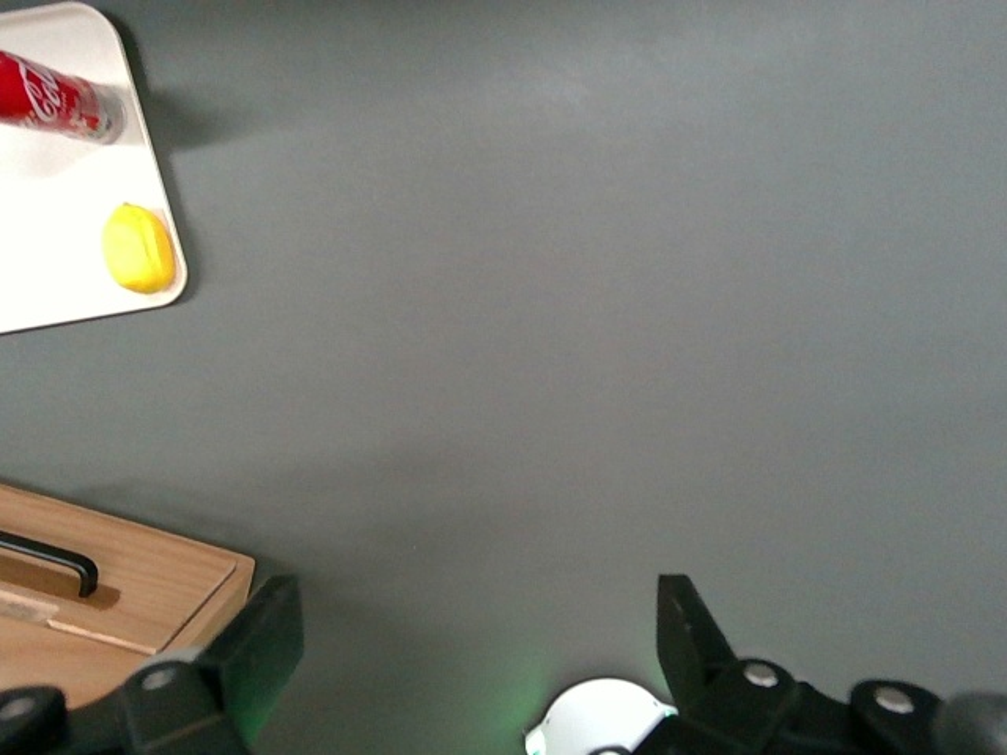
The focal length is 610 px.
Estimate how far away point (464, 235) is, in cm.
58.0
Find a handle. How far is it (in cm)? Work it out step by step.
Location: (79, 562)
Edge pixels: (13, 533), (96, 584)
Size in the image = √((96 - 13)² + (584 - 533)²) = 97 px
Physical size ≈ 8.8 cm
Distance = focal length × physical size / size in the image = 610 × 8.8 / 97 = 55.3 cm
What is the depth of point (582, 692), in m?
0.685
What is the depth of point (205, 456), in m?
0.635
